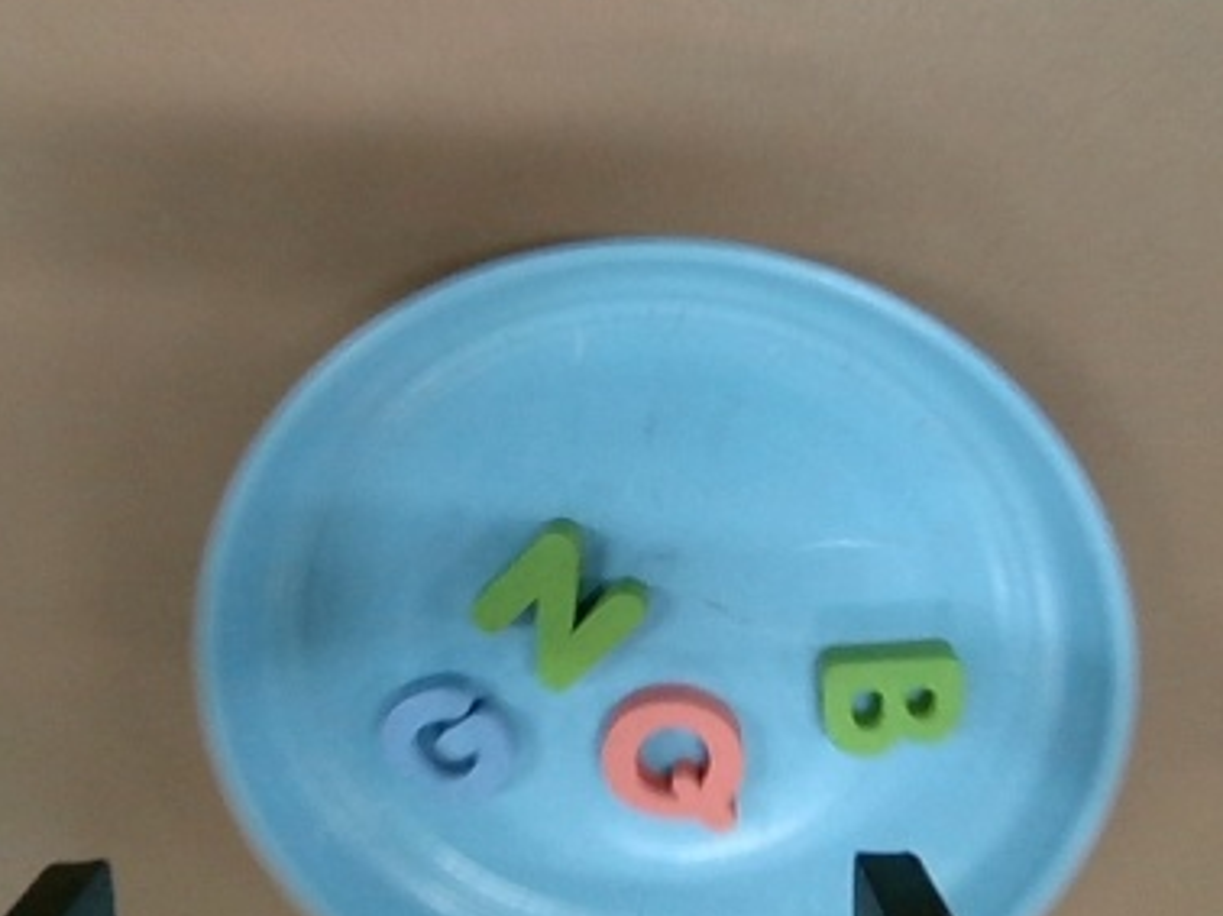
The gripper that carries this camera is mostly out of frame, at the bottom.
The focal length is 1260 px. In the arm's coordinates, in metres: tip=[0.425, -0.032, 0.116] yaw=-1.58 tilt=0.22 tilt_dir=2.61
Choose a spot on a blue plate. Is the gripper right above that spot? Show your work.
Blue plate: at (820, 419)
Where the gripper would land: (570, 539)
Error right in the image ≈ 0.053 m
Error up in the image ≈ 0.026 m
Image right, in the arm's axes = (cos(yaw), sin(yaw)) = (cos(-1.58), sin(-1.58)) = (-0.009, -1.000)
Image up, in the arm's axes = (-sin(yaw), cos(yaw)) = (1.000, -0.009)
Move = error right * image right + error up * image up = 0.053 * (-0.009, -1.000) + 0.026 * (1.000, -0.009) = (0.026, -0.053) m
New position = tip + move = (0.425, -0.032) + (0.026, -0.053) = (0.451, -0.085) m
Length of the move = sqrt(0.026^2 + (-0.053)^2) = 0.059 m
Lined up (within 0.02 m)? 0.059 >= 0.02, so no
